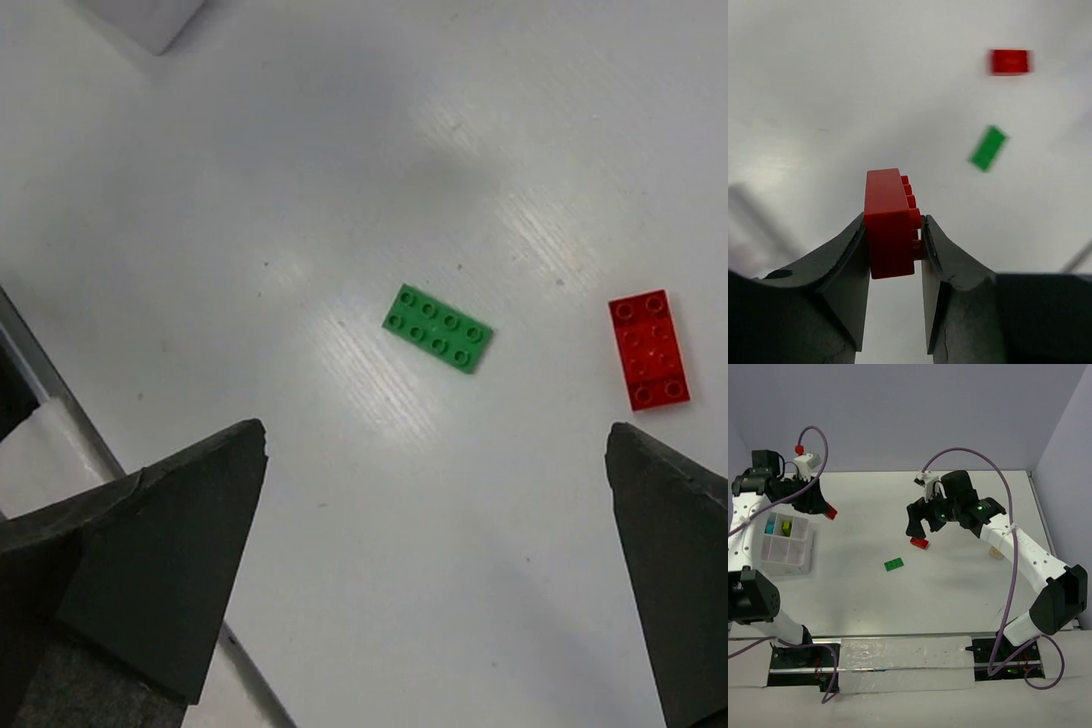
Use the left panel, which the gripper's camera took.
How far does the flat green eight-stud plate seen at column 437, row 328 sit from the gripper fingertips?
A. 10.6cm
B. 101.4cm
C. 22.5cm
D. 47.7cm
C
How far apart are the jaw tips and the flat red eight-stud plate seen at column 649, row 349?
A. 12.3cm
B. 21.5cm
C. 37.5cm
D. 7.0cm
B
